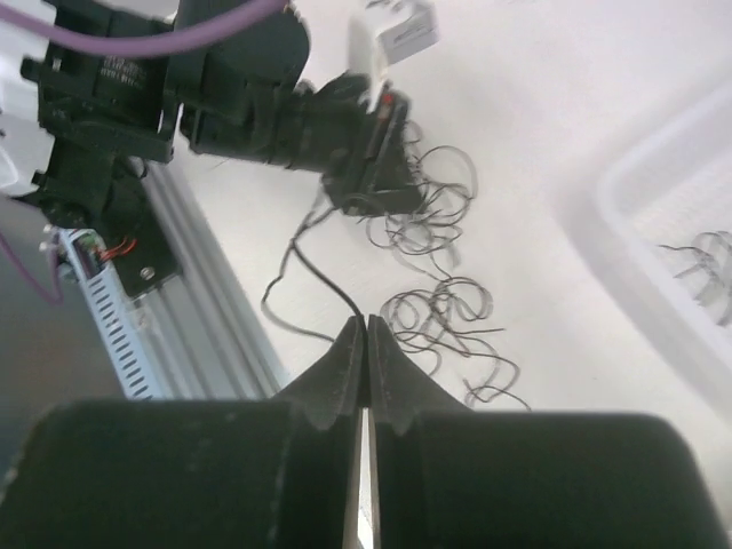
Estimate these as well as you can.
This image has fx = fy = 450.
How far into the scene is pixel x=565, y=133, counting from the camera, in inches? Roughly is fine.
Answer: It's roughly 19 inches from the lens.
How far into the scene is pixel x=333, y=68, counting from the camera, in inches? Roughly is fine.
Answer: It's roughly 22 inches from the lens.
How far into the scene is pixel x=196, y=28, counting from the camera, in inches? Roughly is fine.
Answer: It's roughly 9 inches from the lens.
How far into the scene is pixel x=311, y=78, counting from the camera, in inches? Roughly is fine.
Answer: It's roughly 22 inches from the lens.
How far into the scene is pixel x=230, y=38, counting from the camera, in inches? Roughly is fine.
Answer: It's roughly 9 inches from the lens.
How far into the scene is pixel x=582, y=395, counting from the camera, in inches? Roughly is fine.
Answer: It's roughly 17 inches from the lens.
